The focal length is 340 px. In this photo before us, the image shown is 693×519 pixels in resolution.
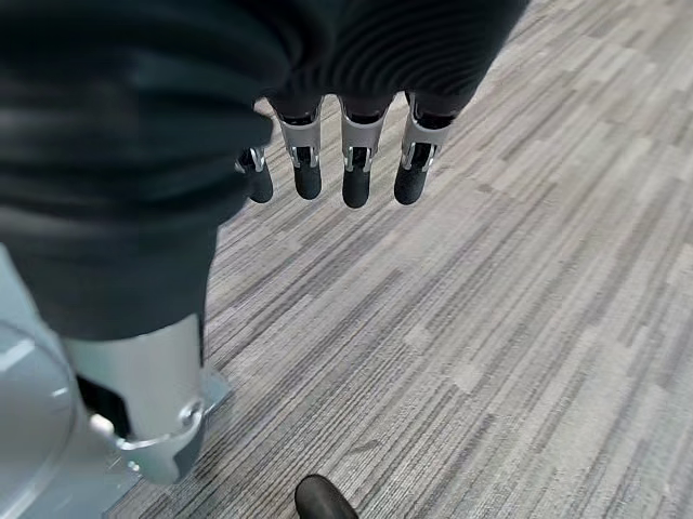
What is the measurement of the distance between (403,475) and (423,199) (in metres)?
0.571

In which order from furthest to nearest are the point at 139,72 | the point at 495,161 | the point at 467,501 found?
1. the point at 495,161
2. the point at 467,501
3. the point at 139,72

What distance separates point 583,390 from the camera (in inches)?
21.88

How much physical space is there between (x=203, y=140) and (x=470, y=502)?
0.603 metres

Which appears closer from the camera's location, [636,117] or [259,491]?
[259,491]

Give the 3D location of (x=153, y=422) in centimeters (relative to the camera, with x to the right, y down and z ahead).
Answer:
(-3.2, 2.7, 6.3)

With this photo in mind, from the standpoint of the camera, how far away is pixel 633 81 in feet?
3.200

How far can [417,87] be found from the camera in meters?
0.086

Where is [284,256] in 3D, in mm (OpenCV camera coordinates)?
(-97, -43, 734)

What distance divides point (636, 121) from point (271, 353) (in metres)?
1.103

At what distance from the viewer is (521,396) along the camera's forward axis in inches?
21.99

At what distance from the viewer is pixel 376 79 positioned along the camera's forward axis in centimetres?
7.8

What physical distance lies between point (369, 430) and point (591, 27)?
1.509 meters

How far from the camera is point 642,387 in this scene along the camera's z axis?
1.804ft

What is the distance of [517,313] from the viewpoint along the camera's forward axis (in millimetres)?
634

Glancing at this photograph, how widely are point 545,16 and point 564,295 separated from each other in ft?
3.799

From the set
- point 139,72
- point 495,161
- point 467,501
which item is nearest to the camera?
point 139,72

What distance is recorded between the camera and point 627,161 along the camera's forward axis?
81.7cm

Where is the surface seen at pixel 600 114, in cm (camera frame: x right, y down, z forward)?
(73.2, -43.9, 91.1)

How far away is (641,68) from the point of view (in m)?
1.007

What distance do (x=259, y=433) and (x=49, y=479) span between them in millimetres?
273

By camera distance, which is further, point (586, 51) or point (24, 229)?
point (586, 51)

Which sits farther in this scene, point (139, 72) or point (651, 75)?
point (651, 75)
